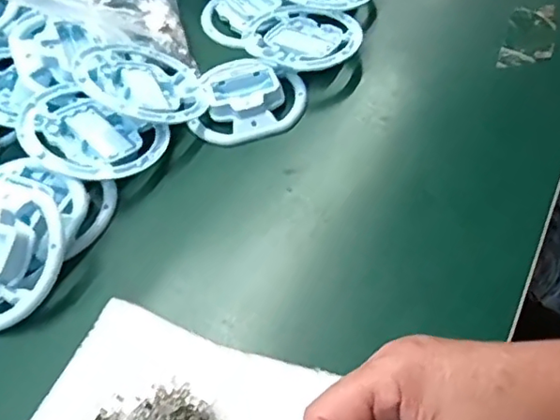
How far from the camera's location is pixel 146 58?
54.3 cm

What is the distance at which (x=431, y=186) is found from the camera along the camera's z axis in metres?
0.45

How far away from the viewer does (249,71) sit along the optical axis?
0.52 metres

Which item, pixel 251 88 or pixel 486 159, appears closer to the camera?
pixel 486 159

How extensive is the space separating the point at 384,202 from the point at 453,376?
0.689 feet

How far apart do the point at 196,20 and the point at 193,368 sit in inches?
15.05

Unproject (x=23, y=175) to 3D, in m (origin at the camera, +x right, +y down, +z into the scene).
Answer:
(-0.188, -0.026, 0.466)

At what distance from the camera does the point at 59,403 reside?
14.55 inches

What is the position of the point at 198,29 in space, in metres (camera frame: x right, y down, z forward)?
(-0.080, -0.183, 0.605)

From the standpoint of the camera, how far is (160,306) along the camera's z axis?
16.27 inches

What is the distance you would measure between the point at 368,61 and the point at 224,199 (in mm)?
203

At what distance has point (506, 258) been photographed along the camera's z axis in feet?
1.35

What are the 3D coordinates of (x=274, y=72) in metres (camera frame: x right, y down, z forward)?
(-0.003, -0.123, 0.523)

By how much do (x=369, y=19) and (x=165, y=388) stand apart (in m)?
0.42

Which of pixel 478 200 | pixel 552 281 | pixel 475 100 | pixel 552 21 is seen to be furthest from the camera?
pixel 552 281

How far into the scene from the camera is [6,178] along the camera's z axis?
454 millimetres

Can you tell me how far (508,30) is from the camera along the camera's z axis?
54.2 cm

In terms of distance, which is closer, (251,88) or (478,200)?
(478,200)

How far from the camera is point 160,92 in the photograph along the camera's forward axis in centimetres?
51.4

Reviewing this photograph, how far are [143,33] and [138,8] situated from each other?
3.3cm

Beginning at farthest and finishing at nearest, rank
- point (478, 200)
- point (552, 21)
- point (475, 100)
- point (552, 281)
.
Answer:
1. point (552, 281)
2. point (552, 21)
3. point (475, 100)
4. point (478, 200)

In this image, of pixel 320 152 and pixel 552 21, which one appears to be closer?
pixel 320 152

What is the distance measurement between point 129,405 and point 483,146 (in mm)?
325
